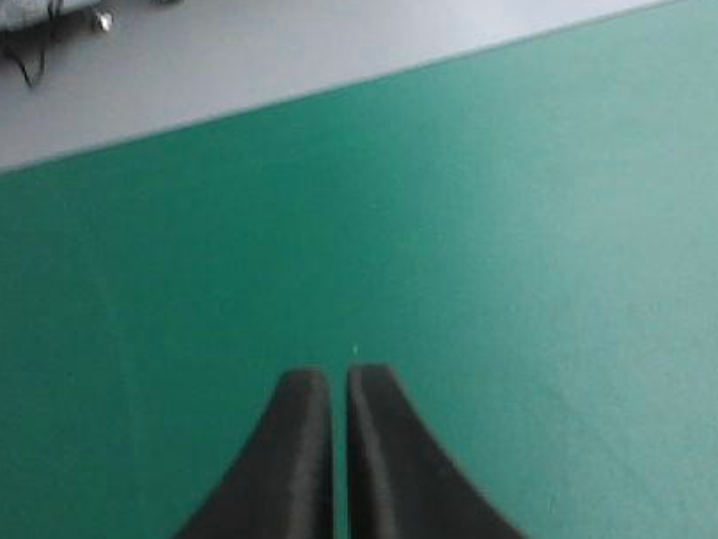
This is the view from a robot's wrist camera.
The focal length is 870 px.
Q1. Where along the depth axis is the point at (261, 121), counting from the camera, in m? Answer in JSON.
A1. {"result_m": 0.587}

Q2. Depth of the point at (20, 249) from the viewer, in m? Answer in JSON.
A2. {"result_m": 0.583}

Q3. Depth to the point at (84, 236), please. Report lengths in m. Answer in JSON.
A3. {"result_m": 0.572}

